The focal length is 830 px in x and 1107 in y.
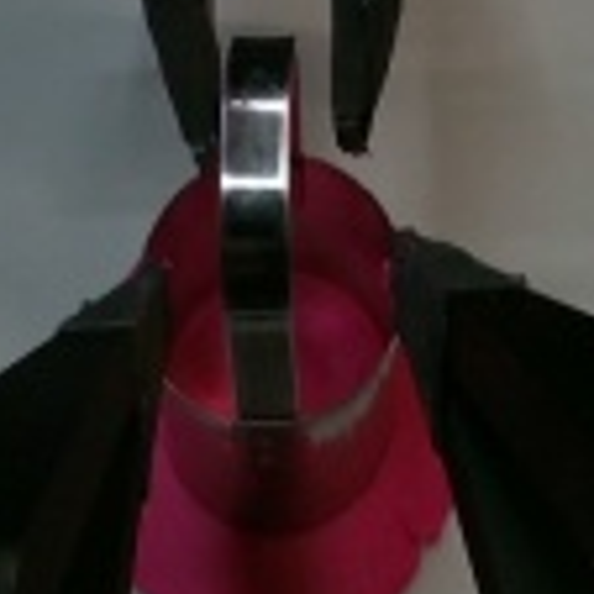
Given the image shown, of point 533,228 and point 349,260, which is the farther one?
point 533,228

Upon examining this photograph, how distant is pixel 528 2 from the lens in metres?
0.268

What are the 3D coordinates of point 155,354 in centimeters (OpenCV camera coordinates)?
(-2.3, 0.7, 13.4)

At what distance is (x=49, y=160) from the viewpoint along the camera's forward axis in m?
0.236

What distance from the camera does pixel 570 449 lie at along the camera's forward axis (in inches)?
3.44

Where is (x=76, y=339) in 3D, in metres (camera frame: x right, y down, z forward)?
(-0.029, 0.004, 0.110)

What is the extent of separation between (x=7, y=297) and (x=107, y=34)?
8.4cm

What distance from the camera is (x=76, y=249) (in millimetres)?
220

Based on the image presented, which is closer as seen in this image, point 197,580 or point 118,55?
point 197,580

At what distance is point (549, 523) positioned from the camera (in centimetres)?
11.7

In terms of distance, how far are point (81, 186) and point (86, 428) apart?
5.77 inches

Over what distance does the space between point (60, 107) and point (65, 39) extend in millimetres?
26

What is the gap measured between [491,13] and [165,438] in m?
0.160

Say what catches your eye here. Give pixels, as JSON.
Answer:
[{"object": "cutter", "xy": [275, 318]}]

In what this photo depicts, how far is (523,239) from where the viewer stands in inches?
8.64

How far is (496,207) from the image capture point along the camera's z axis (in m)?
0.225

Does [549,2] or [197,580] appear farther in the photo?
[549,2]

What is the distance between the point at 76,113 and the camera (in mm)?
246
